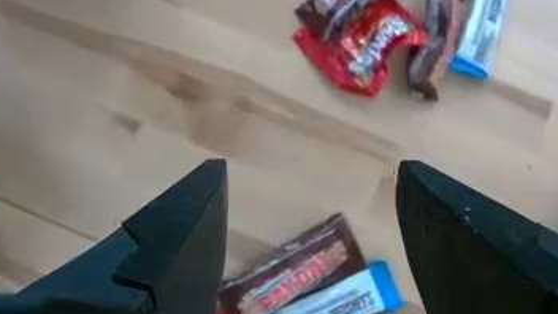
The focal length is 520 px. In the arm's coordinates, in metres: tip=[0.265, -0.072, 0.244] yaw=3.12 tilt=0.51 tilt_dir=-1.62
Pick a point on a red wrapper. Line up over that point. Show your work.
Red wrapper: at (349, 57)
Going straight down, the gripper lands at: (286, 181)
Error right in the image: about 0.044 m
Error up in the image: about 0.088 m
Image right, in the arm's axes = (cos(yaw), sin(yaw)) = (cos(3.12), sin(3.12)) = (-1.000, 0.022)
Image up, in the arm's axes = (-sin(yaw), cos(yaw)) = (-0.022, -1.000)
Move = error right * image right + error up * image up = 0.044 * (-1.000, 0.022) + 0.088 * (-0.022, -1.000) = (-0.046, -0.087) m
New position = tip + move = (0.265, -0.072) + (-0.046, -0.087) = (0.219, -0.159) m
Length of the move = sqrt((-0.046)^2 + (-0.087)^2) = 0.098 m
Lined up before the move (within 0.02 m)? 0.098 >= 0.02, so no
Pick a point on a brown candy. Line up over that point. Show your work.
Brown candy: at (317, 257)
Going straight down, the gripper lands at: (286, 181)
Error right in the image: about 0.019 m
Error up in the image: about -0.050 m
Image right, in the arm's axes = (cos(yaw), sin(yaw)) = (cos(3.12), sin(3.12)) = (-1.000, 0.022)
Image up, in the arm's axes = (-sin(yaw), cos(yaw)) = (-0.022, -1.000)
Move = error right * image right + error up * image up = 0.019 * (-1.000, 0.022) + (-0.050) * (-0.022, -1.000) = (-0.018, 0.050) m
New position = tip + move = (0.265, -0.072) + (-0.018, 0.050) = (0.247, -0.022) m
Length of the move = sqrt((-0.018)^2 + 0.050^2) = 0.053 m
Lined up before the move (within 0.02 m)? 0.053 >= 0.02, so no
